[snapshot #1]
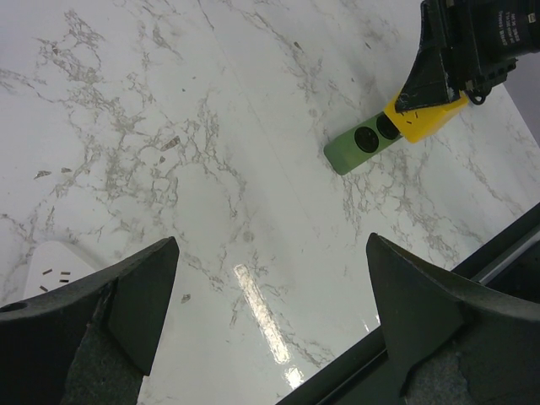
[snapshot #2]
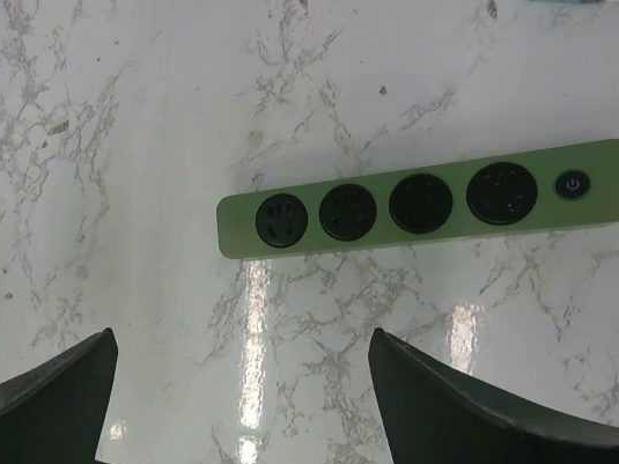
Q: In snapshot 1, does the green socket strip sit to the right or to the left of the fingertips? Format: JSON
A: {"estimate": "right"}
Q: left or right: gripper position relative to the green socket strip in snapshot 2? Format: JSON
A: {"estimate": "left"}
